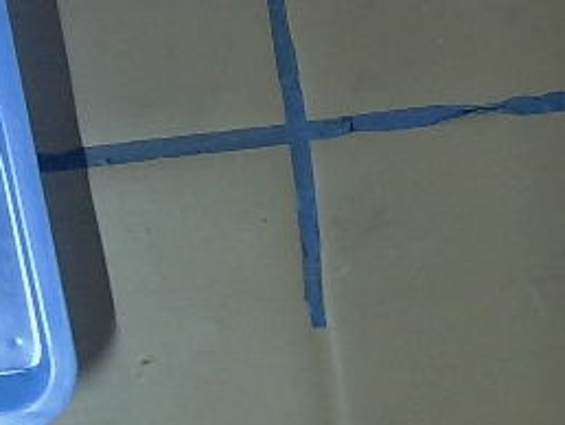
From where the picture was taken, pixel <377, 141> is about 50.4 cm away.
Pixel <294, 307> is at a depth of 52.4 cm.
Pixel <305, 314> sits 52.5 cm from the camera.
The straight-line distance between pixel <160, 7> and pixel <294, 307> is 16.4 cm.
